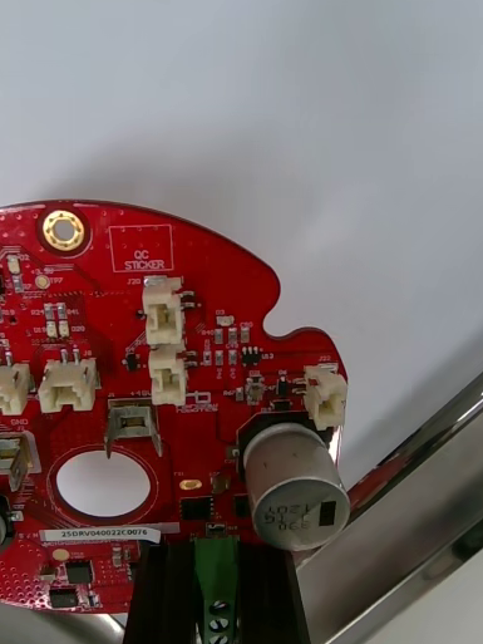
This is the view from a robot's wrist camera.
Input: Would the point at (72, 357) be more than 5 centimeters from the camera in this shot? (yes/no)
Output: Yes
Input: How far away from the viewer does the circuit board at (118, 364) sit in centimeters? Just the number.
Output: 8.7
Input: Okay, the point at (35, 301) versus the point at (331, 160): which one's closer to the camera?
Output: point at (35, 301)
